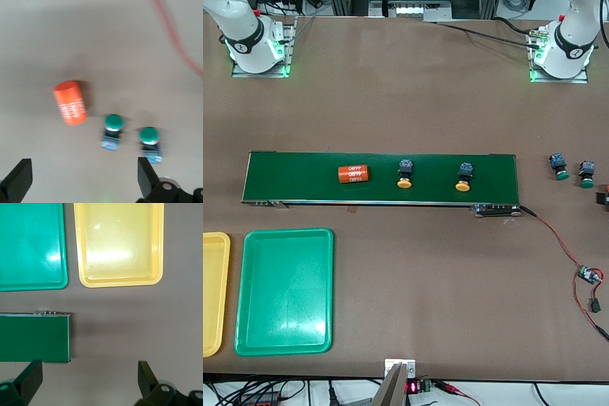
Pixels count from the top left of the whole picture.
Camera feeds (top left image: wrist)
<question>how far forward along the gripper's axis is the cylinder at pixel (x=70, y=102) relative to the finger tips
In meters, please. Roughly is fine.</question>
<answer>Still 0.18 m.</answer>
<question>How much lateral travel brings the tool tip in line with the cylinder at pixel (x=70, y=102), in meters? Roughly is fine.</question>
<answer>My estimate is 0.04 m to the left.</answer>
